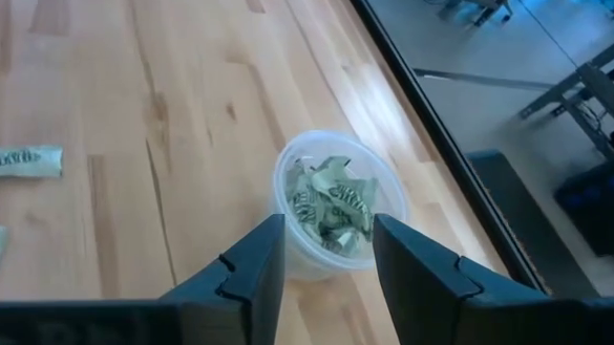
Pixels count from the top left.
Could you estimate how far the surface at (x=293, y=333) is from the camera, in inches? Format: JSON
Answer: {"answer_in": 10.1}
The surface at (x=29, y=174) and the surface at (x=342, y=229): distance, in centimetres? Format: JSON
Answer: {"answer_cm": 21.7}
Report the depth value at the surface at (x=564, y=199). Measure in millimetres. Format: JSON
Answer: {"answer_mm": 2259}
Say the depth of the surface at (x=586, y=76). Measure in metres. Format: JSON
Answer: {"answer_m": 2.333}
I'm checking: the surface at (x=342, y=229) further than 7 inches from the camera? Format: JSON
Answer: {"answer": true}
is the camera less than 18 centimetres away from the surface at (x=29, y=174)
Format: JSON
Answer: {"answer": false}
